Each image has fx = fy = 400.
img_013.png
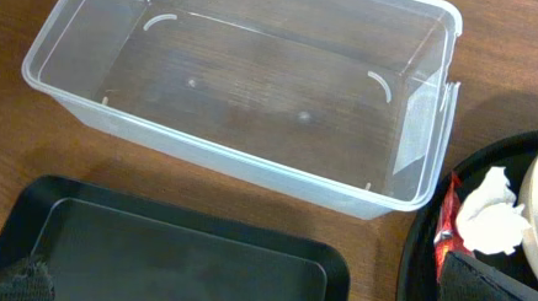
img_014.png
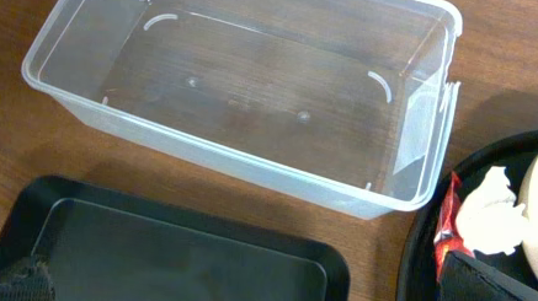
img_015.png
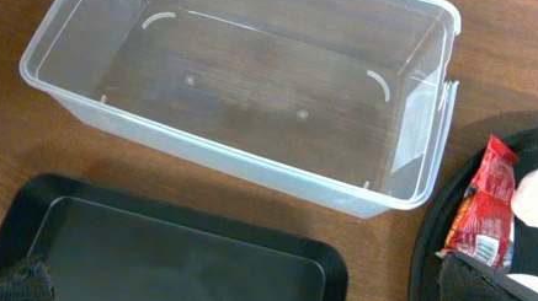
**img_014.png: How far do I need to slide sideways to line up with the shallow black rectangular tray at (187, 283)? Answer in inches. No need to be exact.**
Left: 2 inches

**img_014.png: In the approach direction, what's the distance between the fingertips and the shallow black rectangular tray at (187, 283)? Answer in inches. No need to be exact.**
7 inches

